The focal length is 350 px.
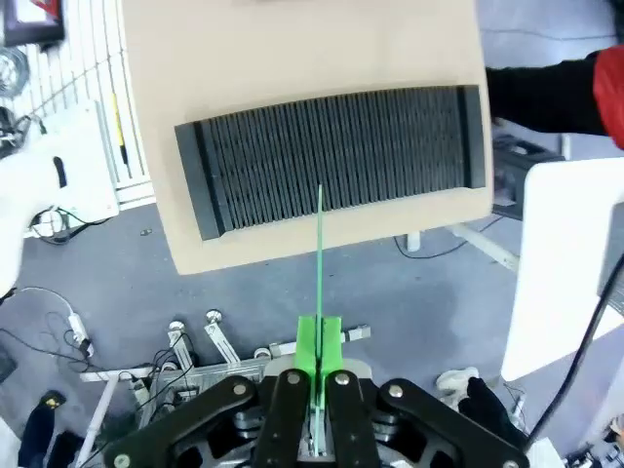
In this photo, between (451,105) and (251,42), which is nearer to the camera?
(251,42)

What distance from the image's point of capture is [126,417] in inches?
68.53

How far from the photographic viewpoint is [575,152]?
155.7 cm

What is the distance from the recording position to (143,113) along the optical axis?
0.481 m

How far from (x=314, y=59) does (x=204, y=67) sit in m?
0.171

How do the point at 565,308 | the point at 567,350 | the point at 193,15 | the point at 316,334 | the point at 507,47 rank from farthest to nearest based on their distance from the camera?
1. the point at 507,47
2. the point at 567,350
3. the point at 565,308
4. the point at 193,15
5. the point at 316,334

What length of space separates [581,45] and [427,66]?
1798 millimetres

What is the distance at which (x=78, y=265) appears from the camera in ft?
4.691

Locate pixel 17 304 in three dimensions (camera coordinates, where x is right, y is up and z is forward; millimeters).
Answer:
(-1663, -346, 1439)

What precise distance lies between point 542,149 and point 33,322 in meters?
2.790

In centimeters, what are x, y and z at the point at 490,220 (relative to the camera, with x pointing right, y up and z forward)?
(92.7, 11.7, 164.0)

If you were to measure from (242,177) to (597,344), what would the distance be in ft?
9.691

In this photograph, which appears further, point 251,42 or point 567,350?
point 567,350

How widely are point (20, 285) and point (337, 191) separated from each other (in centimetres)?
186.0

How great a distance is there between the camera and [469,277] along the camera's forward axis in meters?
1.752

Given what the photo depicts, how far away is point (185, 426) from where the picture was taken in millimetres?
83

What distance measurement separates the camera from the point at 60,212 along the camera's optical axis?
1.952 ft

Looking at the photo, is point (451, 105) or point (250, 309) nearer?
point (451, 105)

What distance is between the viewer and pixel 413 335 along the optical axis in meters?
1.827

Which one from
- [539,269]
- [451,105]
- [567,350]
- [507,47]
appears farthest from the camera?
[507,47]

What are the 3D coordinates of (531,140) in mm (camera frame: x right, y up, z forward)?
(1148, 535, 1511)

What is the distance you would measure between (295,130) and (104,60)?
1.423ft

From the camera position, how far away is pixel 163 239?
145.2 cm
